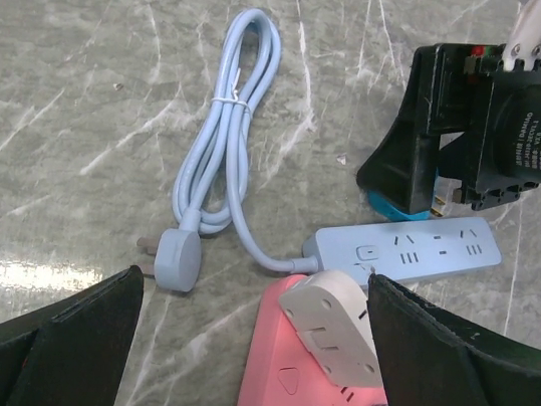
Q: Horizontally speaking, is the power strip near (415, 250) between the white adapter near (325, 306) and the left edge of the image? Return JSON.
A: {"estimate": "no"}
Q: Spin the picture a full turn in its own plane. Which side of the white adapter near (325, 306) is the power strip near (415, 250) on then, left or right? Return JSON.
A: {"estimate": "right"}
